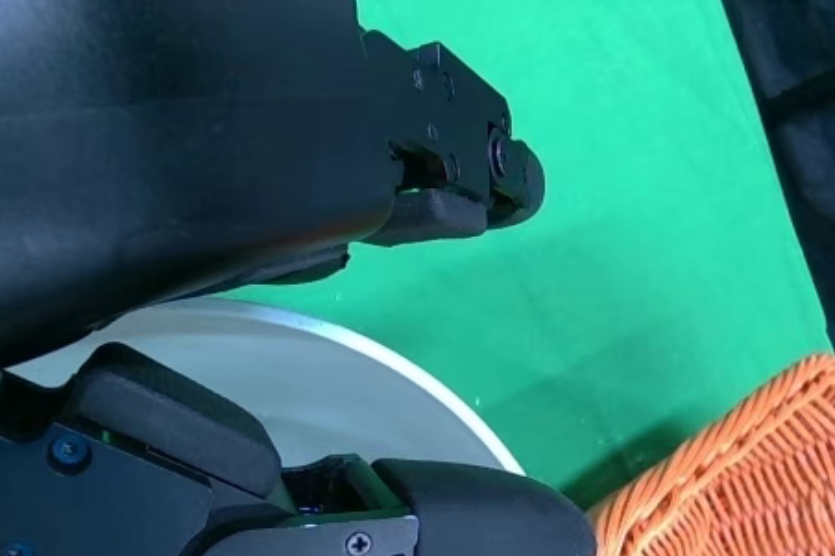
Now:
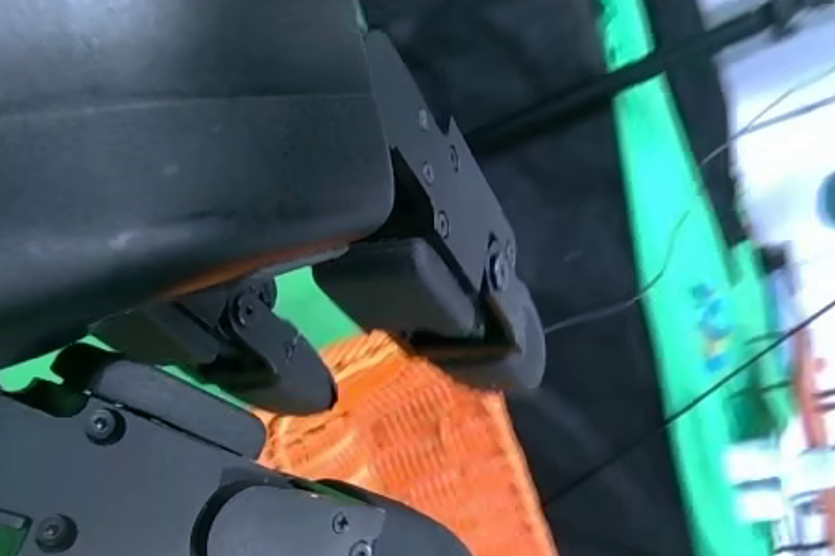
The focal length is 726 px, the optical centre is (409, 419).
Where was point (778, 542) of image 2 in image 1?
out of view
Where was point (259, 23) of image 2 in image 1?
moved
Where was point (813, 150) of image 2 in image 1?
out of view
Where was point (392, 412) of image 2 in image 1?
[745, 474]
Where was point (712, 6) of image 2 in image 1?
out of view
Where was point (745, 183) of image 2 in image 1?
out of view
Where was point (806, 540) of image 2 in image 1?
out of view
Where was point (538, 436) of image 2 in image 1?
out of view
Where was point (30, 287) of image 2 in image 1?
on the gripper
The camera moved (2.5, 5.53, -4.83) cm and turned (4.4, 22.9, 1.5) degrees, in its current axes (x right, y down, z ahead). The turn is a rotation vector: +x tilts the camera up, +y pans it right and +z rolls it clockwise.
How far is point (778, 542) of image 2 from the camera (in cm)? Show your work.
Same point in image 1: out of view, so can't triangulate
Depth ≈ 101.7 cm
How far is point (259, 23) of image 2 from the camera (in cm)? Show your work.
Same point in image 1: it moved, so can't triangulate
Depth ≈ 7.7 cm
